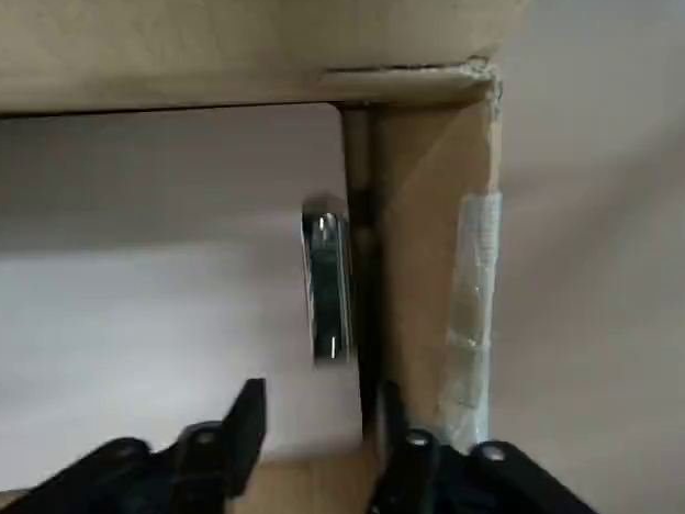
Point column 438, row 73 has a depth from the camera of 5.1 inches.
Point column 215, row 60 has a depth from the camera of 5.2 inches.
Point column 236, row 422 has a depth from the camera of 4.7 inches.
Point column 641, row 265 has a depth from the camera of 14.7 inches.
